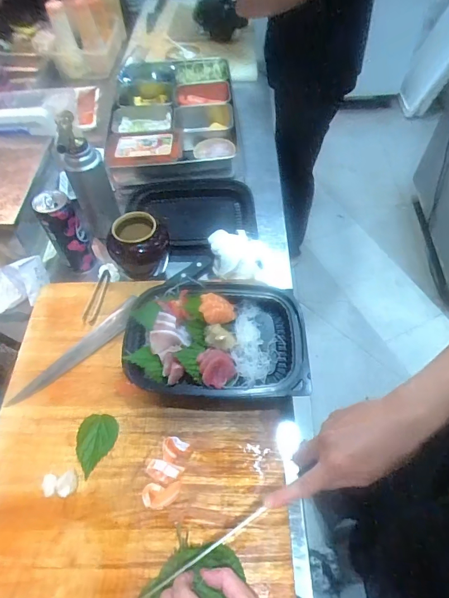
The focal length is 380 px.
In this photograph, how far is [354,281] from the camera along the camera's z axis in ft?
5.437

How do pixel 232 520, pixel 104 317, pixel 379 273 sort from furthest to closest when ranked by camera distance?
pixel 379 273 → pixel 104 317 → pixel 232 520

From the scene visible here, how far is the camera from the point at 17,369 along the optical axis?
0.538 metres

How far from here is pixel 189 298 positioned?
56.8cm

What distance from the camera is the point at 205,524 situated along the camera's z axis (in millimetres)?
430

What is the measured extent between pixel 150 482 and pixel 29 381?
234 millimetres

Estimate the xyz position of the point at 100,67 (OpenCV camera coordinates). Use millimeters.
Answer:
(-339, -633, 1031)

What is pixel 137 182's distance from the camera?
78.1 cm

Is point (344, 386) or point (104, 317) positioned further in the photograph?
point (344, 386)

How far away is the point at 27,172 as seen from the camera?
2.160 ft

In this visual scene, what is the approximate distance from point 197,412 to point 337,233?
1.455m

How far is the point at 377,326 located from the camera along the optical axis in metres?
1.504

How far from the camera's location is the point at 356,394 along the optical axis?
131.1 cm

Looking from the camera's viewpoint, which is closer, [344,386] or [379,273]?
[344,386]

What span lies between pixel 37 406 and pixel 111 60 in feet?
3.098

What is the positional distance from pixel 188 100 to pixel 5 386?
0.766 metres

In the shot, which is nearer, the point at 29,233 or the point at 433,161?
the point at 29,233

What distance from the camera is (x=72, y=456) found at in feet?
1.544

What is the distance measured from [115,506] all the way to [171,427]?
0.109 m

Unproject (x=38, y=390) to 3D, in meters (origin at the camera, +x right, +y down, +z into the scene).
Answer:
(-0.260, 0.129, 0.529)

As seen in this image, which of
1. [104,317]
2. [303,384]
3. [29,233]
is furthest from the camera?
[29,233]

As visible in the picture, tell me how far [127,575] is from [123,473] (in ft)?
0.339

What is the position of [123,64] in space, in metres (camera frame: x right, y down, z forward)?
(-0.275, -0.640, 1.027)
